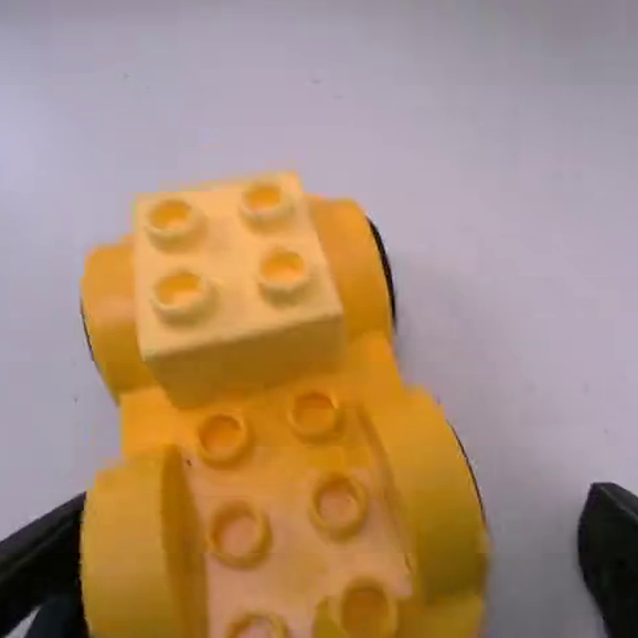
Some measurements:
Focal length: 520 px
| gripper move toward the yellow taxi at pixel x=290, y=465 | 0.011 m left, 0.015 m up, 0.004 m back |
